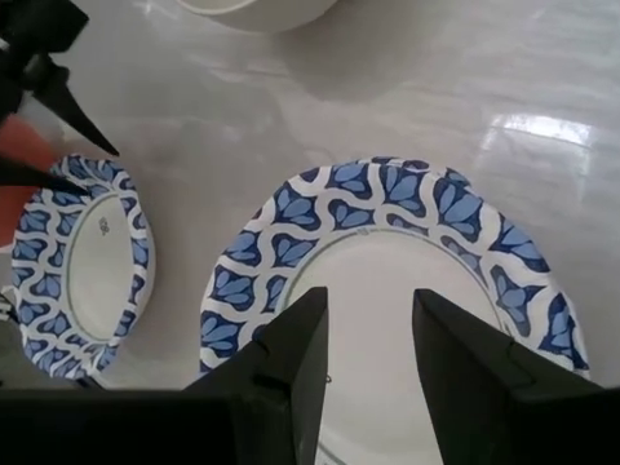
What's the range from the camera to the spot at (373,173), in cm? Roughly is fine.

18 cm

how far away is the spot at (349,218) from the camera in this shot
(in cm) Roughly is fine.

21 cm

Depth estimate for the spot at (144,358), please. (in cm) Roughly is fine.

37 cm

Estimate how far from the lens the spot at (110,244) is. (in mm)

401 mm

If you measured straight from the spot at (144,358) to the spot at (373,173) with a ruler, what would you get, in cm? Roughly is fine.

29 cm

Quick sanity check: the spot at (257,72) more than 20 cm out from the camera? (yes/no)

yes

